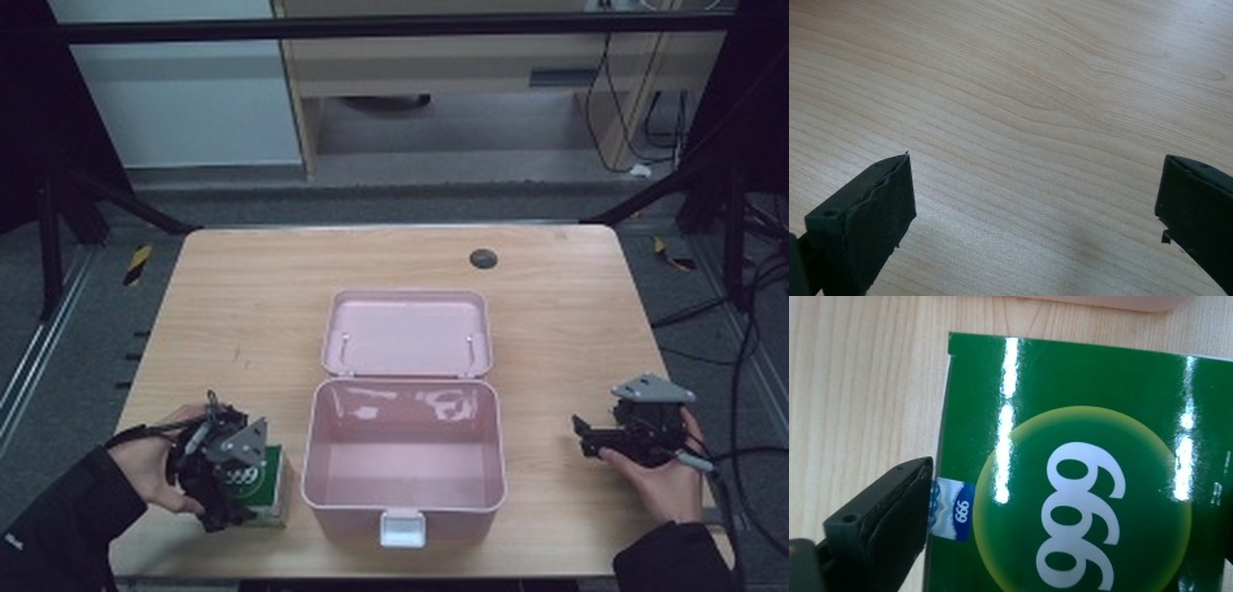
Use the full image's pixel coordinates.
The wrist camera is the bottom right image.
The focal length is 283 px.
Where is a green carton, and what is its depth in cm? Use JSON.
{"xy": [1083, 427], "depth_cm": 7.0}
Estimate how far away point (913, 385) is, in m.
0.147
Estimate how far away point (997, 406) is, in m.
0.068
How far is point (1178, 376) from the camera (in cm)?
6.5
